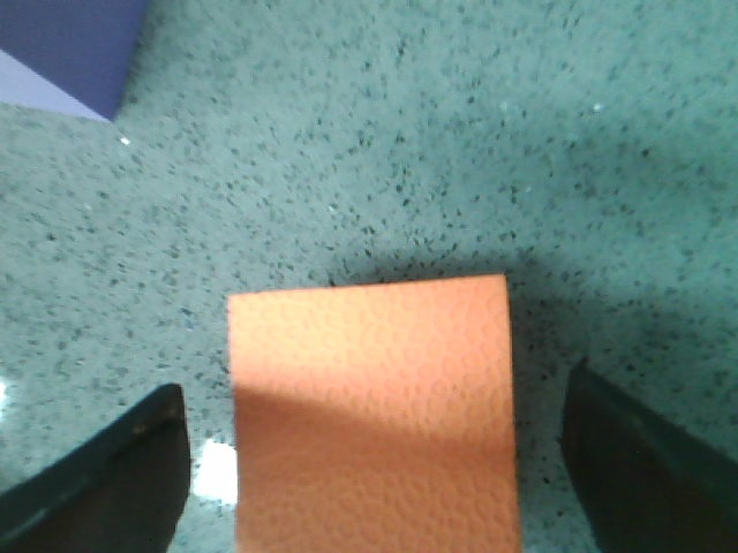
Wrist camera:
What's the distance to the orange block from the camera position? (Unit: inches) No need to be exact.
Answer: 4
